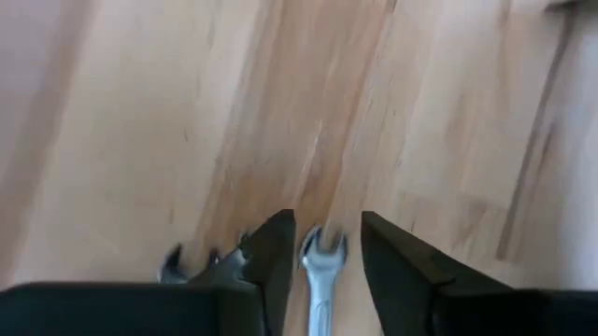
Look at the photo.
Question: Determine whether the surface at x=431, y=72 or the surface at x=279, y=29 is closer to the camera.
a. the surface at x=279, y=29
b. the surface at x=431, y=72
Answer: a

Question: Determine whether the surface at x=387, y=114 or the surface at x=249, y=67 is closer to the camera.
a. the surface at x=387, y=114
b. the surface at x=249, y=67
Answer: b

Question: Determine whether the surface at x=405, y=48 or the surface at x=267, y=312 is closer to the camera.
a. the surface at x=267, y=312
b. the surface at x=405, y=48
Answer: a

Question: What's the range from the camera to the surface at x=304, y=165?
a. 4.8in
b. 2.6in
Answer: a

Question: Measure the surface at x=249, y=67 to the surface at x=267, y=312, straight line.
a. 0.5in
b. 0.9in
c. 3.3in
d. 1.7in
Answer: c

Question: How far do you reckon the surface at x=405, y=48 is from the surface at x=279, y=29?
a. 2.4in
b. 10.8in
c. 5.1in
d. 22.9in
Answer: a

